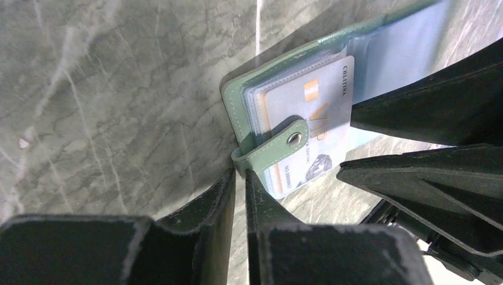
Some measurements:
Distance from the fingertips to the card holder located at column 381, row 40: thirteen centimetres.
